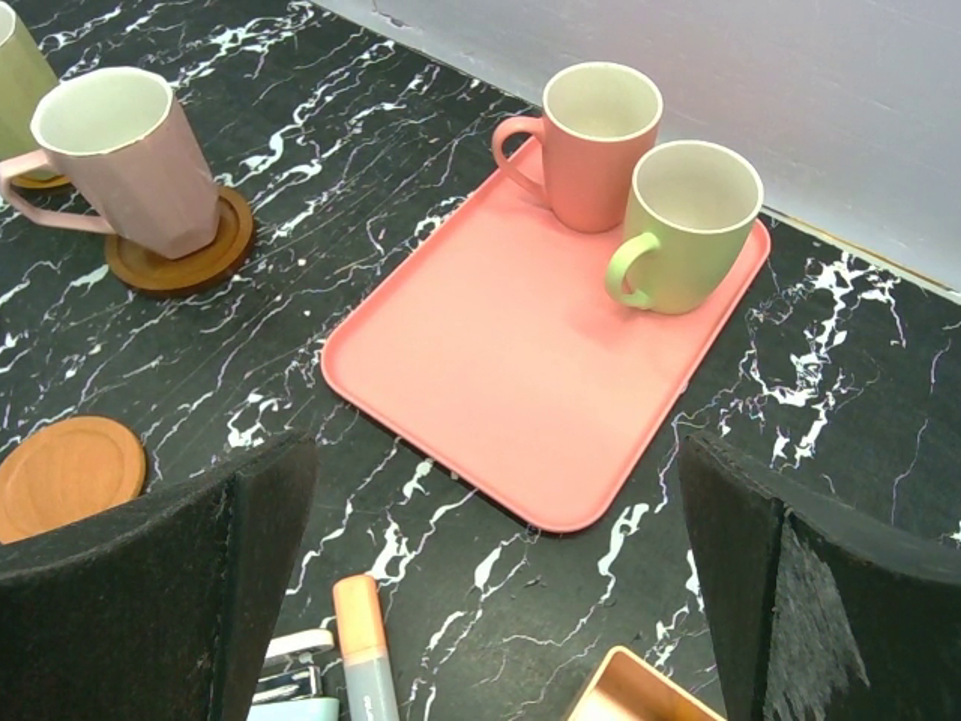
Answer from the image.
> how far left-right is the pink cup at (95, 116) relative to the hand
27.2 cm left to line up with the pink cup at (95, 116).
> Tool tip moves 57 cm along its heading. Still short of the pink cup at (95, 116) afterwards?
No.
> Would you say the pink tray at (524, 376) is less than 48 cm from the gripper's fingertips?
Yes.
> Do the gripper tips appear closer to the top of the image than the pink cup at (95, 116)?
No.
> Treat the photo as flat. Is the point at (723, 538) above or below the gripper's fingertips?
The point at (723, 538) appears below the gripper's fingertips in the photo.
